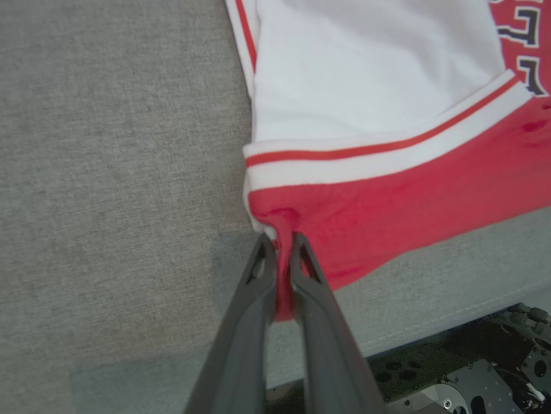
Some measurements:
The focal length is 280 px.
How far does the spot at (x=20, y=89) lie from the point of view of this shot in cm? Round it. 12 centimeters
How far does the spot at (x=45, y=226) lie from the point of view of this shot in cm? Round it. 12 centimeters
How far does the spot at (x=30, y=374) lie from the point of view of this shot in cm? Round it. 11 centimeters
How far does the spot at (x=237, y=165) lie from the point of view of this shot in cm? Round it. 13 centimeters
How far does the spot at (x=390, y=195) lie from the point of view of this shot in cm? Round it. 14 centimeters
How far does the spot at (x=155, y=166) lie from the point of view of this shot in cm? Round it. 13 centimeters
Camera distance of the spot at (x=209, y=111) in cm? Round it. 13 centimeters
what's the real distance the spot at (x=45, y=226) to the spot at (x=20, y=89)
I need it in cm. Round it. 6 centimeters
